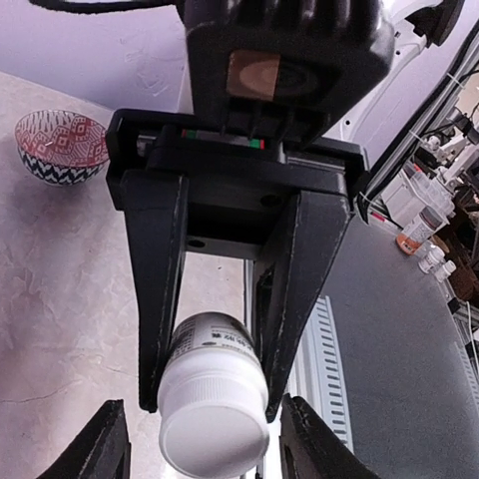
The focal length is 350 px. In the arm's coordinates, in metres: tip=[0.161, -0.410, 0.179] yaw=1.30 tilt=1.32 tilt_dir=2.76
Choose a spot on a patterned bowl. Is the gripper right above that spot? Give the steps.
Patterned bowl: at (60, 144)
Going straight down, the gripper lands at: (204, 414)
Offset right in the picture ~ -0.128 m
Offset up in the picture ~ 0.350 m
Picture right, in the arm's axes = (cos(yaw), sin(yaw)) = (cos(1.30), sin(1.30)) = (0.267, 0.964)
Picture up, in the arm's axes = (-sin(yaw), cos(yaw)) = (-0.964, 0.267)
Move = offset right * picture right + offset up * picture up = -0.128 * (0.267, 0.964) + 0.350 * (-0.964, 0.267) = (-0.372, -0.030) m
New position = tip + move = (0.161, -0.410) + (-0.372, -0.030) = (-0.211, -0.440) m
Length of the move = sqrt((-0.372)**2 + (-0.030)**2) = 0.373 m
Lined up (within 0.02 m)? 0.373 >= 0.02, so no
